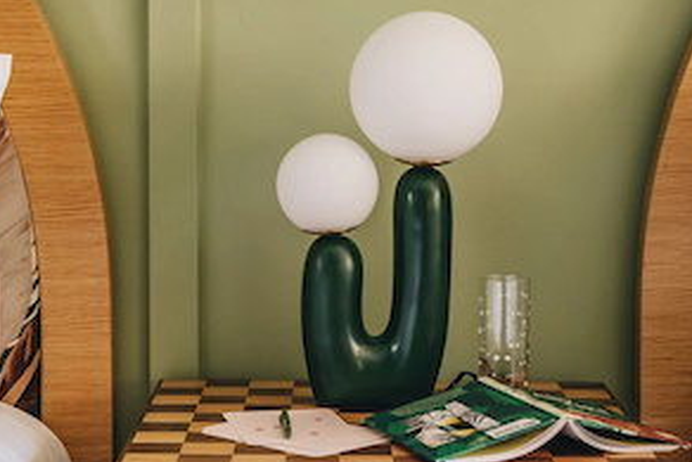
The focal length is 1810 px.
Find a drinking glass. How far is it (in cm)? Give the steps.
Location: (503, 328)
Edge pixels: (501, 276), (505, 385)
Span in pixels = sqrt((505 - 501)^2 + (385 - 276)^2) = 109 px
Real span: about 11.5 cm
Distance = focal length * real span / span in pixels = 1810 * 11.5 / 109 = 191.0 cm
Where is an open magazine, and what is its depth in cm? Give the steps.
Location: (508, 425)
Edge pixels: (366, 420), (688, 444)
Span in pixels = sqrt((688 - 366)^2 + (444 - 420)^2) = 323 px
Real span: about 30.6 cm
Distance = focal length * real span / span in pixels = 1810 * 30.6 / 323 = 171.5 cm
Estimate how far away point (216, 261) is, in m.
2.04
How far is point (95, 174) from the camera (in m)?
1.98
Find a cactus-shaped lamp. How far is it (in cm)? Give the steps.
Location: (335, 197)
Edge pixels: (349, 406), (430, 13)
Span in pixels = sqrt((430 - 349)^2 + (406 - 13)^2) = 401 px
Real span: about 40.7 cm
Distance = focal length * real span / span in pixels = 1810 * 40.7 / 401 = 183.7 cm
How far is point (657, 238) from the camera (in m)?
1.98
